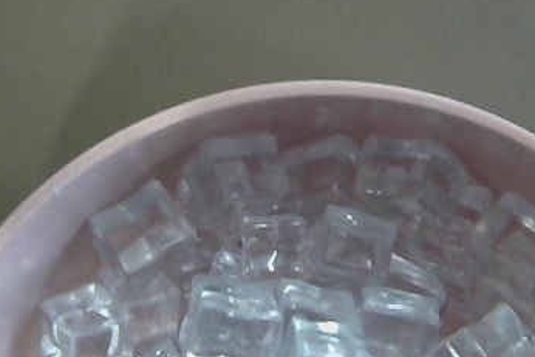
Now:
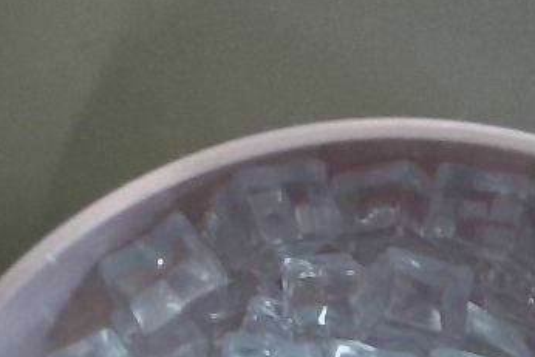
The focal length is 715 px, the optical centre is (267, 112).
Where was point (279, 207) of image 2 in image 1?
[239, 177]
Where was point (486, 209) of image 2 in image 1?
[405, 172]
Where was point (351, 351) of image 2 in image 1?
[297, 288]
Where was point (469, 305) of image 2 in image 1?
[394, 256]
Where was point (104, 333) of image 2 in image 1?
[91, 286]
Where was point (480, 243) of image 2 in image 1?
[401, 200]
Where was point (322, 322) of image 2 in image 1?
[273, 268]
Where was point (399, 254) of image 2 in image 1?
[336, 210]
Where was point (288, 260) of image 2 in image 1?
[246, 219]
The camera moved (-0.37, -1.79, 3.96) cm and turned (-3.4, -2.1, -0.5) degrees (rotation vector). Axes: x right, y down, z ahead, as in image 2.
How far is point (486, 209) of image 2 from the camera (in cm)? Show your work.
In image 1: (405, 172)
Lens distortion: small
With the camera's turn undone = (405, 172) rotated by (3.4, 2.1, 0.5) degrees = (432, 131)
Parallax in y = 131 − 209 = -78 px
Pixels from centre = 131 − 112 = 19 px
Depth = (focal length × move down − pixels from centre × move ahead) ÷ parallax = (715 × (-1.79) − 19 × 3.96) ÷ (-78) = (-1279.85 − 75.24) ÷ (-78) = -1355.09 ÷ (-78) = 17.4 cm
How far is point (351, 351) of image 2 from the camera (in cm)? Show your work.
In image 1: (297, 288)
Lens distortion: small
With the camera's turn undone = (297, 288) rotated by (3.4, 2.1, 0.5) degrees = (321, 244)
Parallax in y = 244 − 351 = -107 px
Pixels from centre = 244 − 112 = 132 px
Depth = (focal length × move down − pixels from centre × move ahead) ÷ parallax = (715 × (-1.79) − 132 × 3.96) ÷ (-107) = (-1279.85 − 522.72) ÷ (-107) = -1802.57 ÷ (-107) = 16.8 cm
